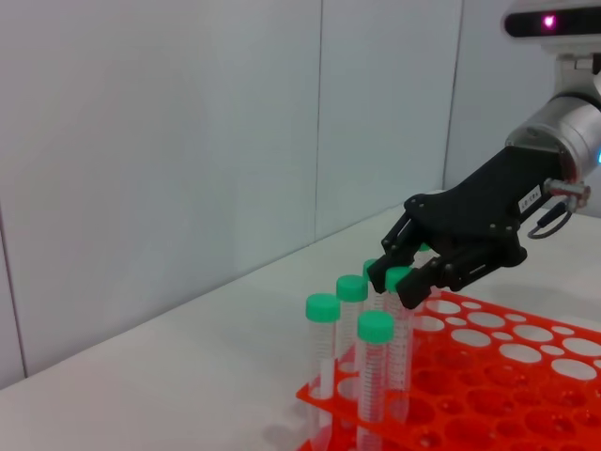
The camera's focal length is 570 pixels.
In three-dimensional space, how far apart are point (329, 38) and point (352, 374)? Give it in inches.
16.9 inches.

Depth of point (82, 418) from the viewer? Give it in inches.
16.6 inches.

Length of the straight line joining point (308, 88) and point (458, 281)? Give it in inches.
14.7 inches.

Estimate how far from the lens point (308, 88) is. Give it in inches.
26.2 inches.

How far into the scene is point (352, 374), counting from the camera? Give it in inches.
15.2 inches.

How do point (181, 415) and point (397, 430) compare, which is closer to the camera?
Point (397, 430).

